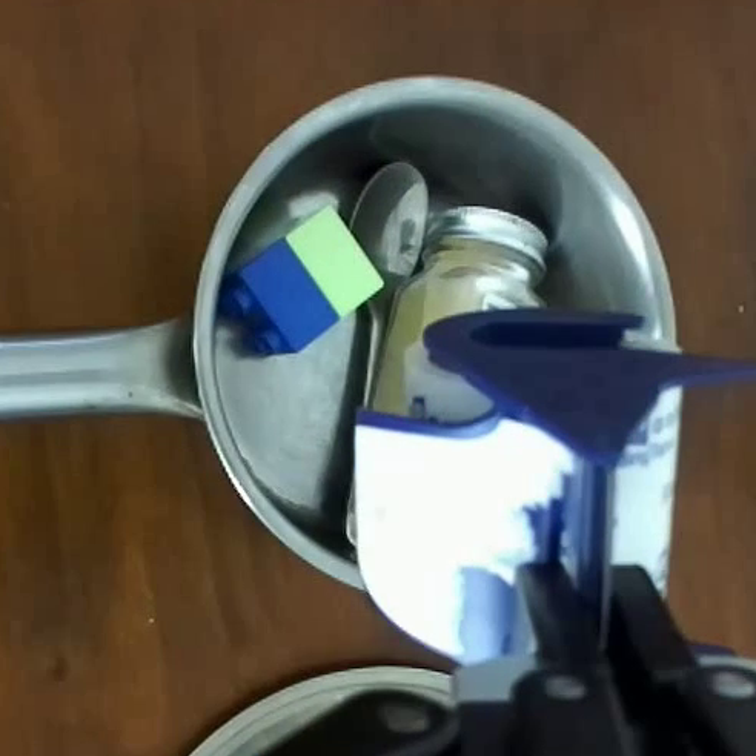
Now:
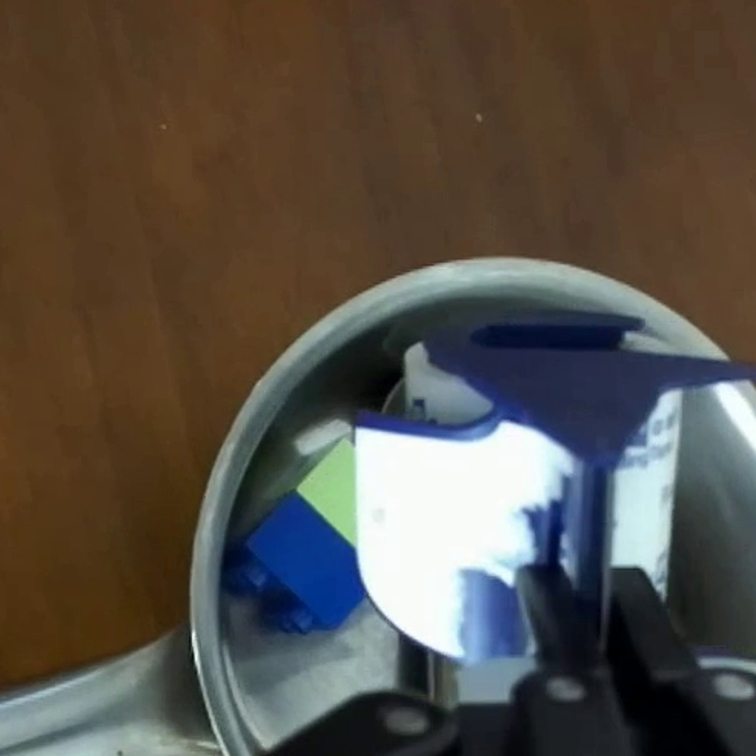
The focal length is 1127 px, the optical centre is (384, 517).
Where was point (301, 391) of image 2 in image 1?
[298, 161]
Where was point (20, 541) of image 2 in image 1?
[61, 241]
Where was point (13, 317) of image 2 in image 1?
[78, 56]
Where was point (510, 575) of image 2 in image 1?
moved
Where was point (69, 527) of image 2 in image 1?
[101, 238]
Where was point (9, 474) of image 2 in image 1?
[59, 185]
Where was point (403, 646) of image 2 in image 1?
[346, 382]
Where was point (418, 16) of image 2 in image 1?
out of view
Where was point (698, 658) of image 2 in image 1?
on the gripper
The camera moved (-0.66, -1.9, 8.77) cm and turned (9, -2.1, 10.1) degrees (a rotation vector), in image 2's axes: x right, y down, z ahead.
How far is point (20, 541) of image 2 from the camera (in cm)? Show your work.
Match in image 1: (61, 241)
Lens distortion: small
With the camera's turn undone = (61, 241) rotated by (-9, 2.1, -10.1) degrees = (85, 479)
Parallax in x = 85 - 20 = 65 px
Pixels from centre = 85 - 384 = -299 px
Depth = (focal length * move right - pixels from centre * move ahead) / parallax = (1127 * (-0.66) - (-299) * 8.77) / 65 = (-743.82 - (-2622.23)) / 65 = 1878.41 / 65 = 28.9 cm
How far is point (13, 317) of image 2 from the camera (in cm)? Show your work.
Match in image 1: (78, 56)
Lens distortion: small
With the camera's turn undone = (78, 56) rotated by (-9, 2.1, -10.1) degrees = (78, 307)
Parallax in x = 78 - 13 = 65 px
Pixels from centre = 78 - 384 = -306 px
Depth = (focal length * move right - pixels from centre * move ahead) / parallax = (1127 * (-0.66) - (-306) * 8.77) / 65 = (-743.82 - (-2683.62)) / 65 = 1939.8 / 65 = 29.8 cm
